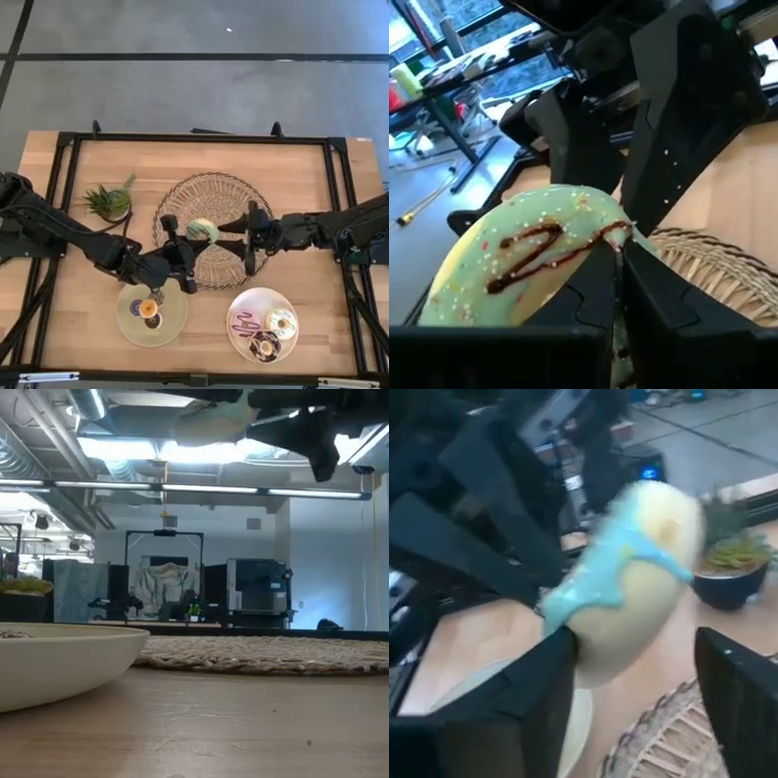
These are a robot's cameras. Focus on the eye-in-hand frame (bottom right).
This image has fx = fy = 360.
**Tell me the end-effector-frame translation to the donut seen at 622,572.
[A] 0.5 cm left, 2.5 cm up, 0.0 cm back
[B] 0.5 cm left, 2.5 cm down, 0.0 cm back**
A

